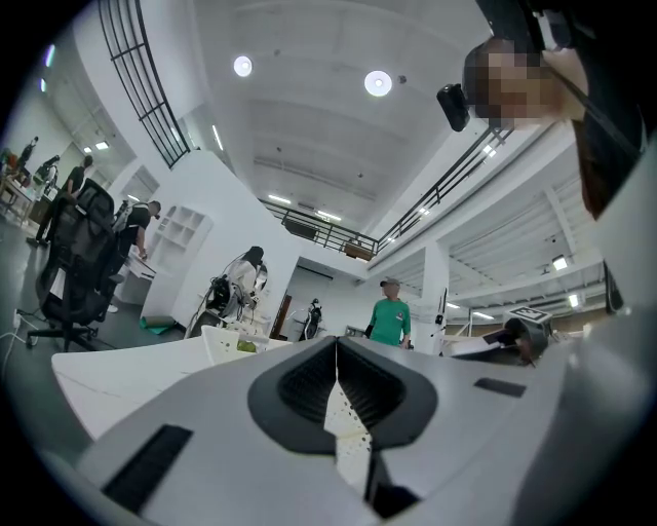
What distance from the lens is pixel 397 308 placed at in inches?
68.85

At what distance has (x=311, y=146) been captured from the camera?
4.638 metres

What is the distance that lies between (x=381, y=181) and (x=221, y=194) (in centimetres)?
499.3

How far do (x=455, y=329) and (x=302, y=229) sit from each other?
821.7 cm

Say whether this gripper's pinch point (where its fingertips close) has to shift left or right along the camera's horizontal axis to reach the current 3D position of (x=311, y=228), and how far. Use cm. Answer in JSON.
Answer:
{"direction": "left", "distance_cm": 56.2}

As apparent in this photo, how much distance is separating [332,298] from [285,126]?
595.3 centimetres

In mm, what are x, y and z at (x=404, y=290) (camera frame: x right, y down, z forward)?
(2420, 909, 4681)

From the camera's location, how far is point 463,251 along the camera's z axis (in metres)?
2.218

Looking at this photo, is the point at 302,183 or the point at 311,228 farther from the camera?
the point at 302,183

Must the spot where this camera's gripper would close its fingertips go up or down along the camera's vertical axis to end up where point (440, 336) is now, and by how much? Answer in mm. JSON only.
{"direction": "down", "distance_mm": 769}

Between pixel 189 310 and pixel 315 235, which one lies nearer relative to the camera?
pixel 189 310

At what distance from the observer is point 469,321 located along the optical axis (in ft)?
5.084

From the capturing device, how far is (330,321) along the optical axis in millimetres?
4710

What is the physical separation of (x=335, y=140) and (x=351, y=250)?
3.640 m

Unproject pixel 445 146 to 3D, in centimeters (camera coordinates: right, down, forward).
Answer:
(257.0, -259.2, 250.5)

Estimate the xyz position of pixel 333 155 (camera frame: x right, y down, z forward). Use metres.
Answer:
(0.108, -3.708, 4.772)

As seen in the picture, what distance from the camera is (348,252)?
4.870 metres

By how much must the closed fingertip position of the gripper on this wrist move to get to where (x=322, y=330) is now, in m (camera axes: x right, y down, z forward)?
(-0.227, 2.041, 4.412)

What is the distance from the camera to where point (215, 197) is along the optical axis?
2.517 metres

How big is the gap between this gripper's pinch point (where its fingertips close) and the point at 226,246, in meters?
2.837

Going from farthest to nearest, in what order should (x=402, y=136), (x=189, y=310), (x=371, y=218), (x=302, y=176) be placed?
(x=371, y=218)
(x=302, y=176)
(x=402, y=136)
(x=189, y=310)

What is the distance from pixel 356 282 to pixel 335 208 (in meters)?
3.813

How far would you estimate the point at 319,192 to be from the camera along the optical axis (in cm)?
650.7

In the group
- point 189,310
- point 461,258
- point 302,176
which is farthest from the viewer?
point 302,176

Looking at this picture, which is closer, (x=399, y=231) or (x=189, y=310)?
(x=189, y=310)

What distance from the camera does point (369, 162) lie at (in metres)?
4.609

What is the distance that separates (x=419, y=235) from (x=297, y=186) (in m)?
5.917
